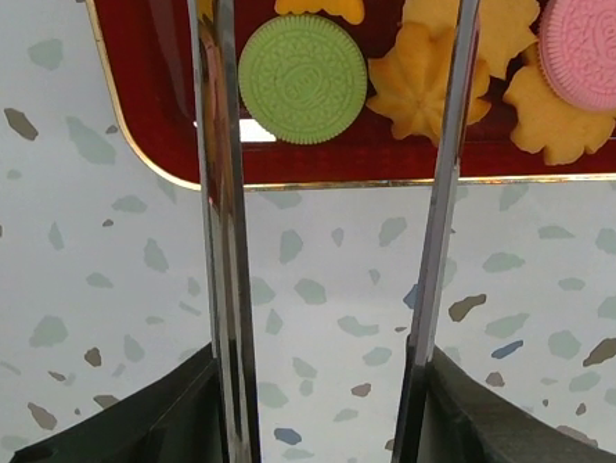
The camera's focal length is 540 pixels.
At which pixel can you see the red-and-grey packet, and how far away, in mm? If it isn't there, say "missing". missing
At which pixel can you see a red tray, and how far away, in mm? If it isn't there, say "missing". x=159, y=53, 196 mm
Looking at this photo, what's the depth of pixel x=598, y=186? approx. 206 mm
